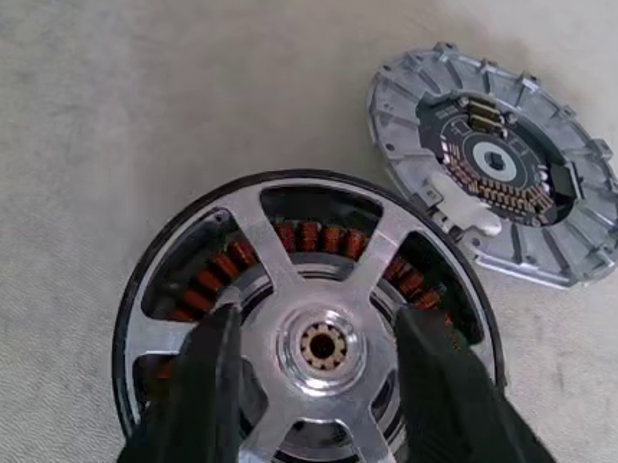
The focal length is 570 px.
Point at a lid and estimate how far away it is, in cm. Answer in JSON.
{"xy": [473, 140], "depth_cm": 17.5}
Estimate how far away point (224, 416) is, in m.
0.075
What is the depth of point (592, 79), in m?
0.210
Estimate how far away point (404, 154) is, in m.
0.152
